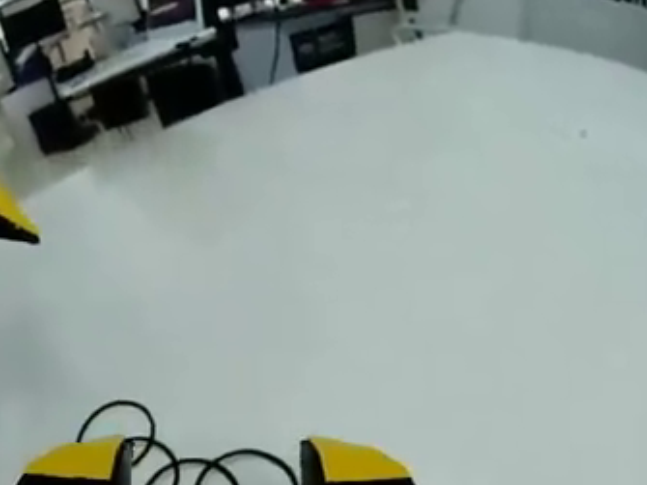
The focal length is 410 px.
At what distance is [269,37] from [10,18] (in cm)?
235.7

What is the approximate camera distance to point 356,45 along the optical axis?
6.855 ft

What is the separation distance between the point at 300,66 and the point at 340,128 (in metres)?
1.746

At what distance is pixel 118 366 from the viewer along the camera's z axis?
0.204 metres

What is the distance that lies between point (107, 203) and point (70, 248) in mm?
79

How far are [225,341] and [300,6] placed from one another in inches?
90.97

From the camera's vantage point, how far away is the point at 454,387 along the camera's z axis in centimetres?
18.0

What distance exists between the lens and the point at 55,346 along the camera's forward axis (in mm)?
216

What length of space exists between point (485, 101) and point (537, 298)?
363 millimetres

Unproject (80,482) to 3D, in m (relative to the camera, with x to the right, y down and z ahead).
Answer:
(-0.052, 0.057, 0.070)

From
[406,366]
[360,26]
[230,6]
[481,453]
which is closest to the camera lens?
[481,453]

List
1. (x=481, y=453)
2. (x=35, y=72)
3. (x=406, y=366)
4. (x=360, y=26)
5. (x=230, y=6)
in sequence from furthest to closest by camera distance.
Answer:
(x=35, y=72) > (x=230, y=6) > (x=360, y=26) > (x=406, y=366) > (x=481, y=453)

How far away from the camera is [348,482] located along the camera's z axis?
0.083 meters

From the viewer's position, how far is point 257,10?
2.383 m

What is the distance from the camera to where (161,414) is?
178 mm

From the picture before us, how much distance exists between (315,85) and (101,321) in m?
0.515

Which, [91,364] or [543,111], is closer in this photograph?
[91,364]

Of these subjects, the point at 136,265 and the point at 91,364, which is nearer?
the point at 91,364

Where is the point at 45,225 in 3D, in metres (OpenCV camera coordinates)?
(-0.291, -0.018, 0.359)

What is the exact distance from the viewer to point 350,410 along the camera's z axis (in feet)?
0.581

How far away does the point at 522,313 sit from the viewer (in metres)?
0.211

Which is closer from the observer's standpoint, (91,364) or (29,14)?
(91,364)

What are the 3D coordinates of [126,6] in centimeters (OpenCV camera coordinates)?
(-232.0, -305.5, 412.3)
